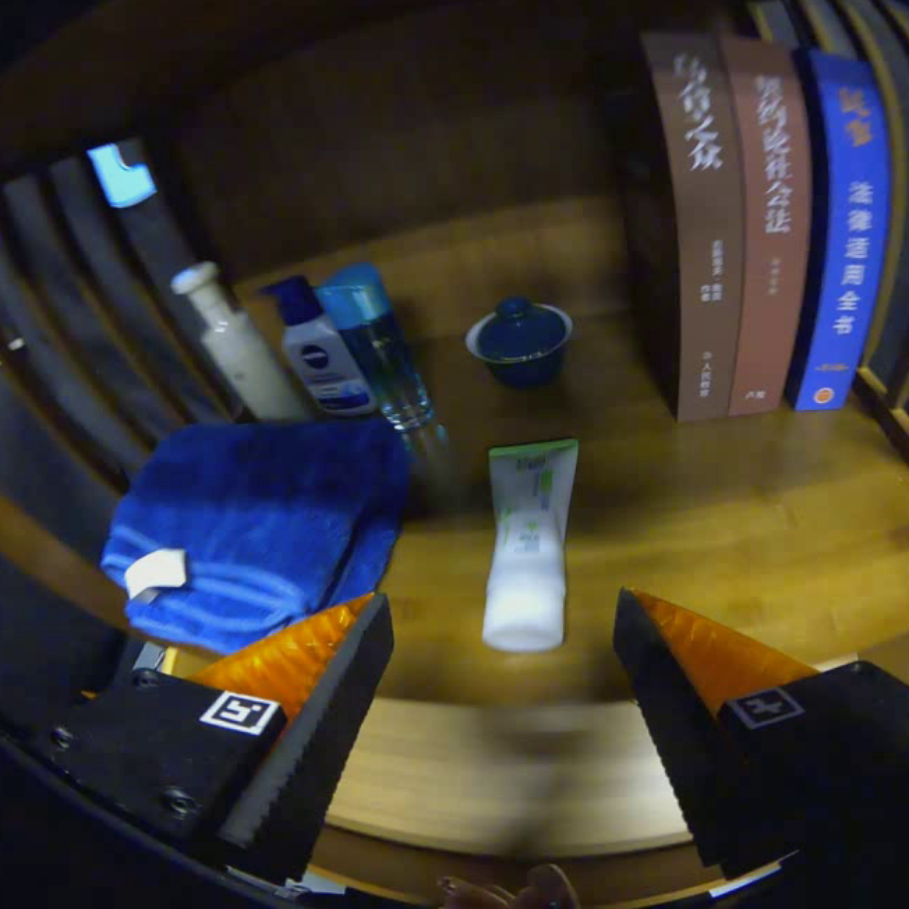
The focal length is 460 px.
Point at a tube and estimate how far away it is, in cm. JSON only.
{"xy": [530, 545], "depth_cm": 20.5}
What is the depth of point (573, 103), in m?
0.254
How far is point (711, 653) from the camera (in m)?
0.092
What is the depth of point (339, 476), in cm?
22.9
